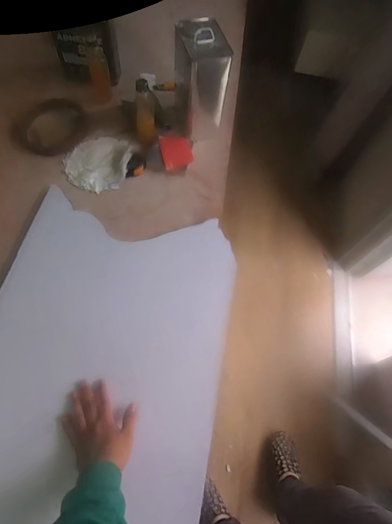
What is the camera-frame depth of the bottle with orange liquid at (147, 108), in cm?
82.8
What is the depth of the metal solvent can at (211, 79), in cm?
85.1
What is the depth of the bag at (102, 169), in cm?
86.5
